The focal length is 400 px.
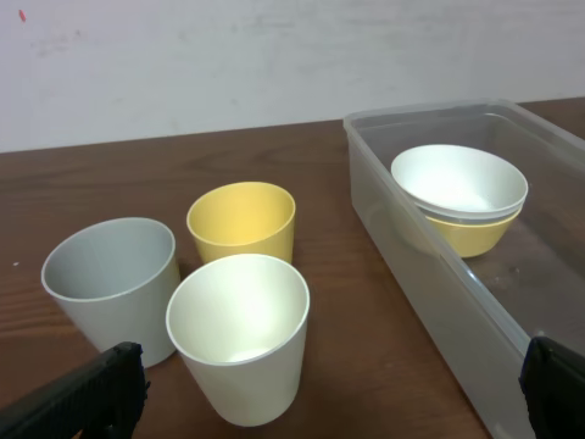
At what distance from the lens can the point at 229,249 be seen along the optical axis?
0.255 metres

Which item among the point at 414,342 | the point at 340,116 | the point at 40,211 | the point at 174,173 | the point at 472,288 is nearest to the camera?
the point at 472,288

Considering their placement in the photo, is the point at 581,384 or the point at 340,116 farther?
the point at 340,116

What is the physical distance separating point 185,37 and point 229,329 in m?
0.405

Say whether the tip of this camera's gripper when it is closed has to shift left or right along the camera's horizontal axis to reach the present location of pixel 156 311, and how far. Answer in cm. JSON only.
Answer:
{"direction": "left", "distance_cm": 9.0}

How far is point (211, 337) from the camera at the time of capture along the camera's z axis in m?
0.249

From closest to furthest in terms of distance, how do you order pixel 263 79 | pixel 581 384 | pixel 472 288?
pixel 581 384, pixel 472 288, pixel 263 79

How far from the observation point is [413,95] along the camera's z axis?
60.1 cm

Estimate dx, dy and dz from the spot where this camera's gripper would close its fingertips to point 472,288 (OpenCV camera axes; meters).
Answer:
(0.086, 0.002, 0.103)

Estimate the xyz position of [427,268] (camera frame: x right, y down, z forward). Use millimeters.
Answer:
(89, 33, 255)

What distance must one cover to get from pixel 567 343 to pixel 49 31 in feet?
2.033

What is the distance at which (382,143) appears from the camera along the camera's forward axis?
394 mm

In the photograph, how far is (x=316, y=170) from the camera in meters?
0.492

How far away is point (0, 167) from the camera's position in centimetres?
53.2

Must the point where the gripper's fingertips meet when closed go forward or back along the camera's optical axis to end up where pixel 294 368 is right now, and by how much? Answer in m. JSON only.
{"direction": "forward", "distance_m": 0.124}

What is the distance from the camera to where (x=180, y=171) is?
504 mm

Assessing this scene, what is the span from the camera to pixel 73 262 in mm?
267

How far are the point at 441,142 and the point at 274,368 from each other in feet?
1.022

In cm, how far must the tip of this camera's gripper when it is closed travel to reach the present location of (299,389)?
18.3

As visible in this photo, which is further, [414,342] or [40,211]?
[40,211]

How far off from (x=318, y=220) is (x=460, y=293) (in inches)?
8.28

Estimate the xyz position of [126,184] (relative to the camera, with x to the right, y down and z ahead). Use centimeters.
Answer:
(-19.5, -4.1, 48.5)

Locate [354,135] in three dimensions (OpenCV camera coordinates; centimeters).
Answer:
(5.3, -7.1, 33.5)

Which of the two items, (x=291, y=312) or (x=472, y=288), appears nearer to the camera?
(x=472, y=288)

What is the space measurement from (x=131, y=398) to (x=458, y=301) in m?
0.183

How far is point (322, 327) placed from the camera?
30.0cm

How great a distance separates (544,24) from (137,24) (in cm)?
57.5
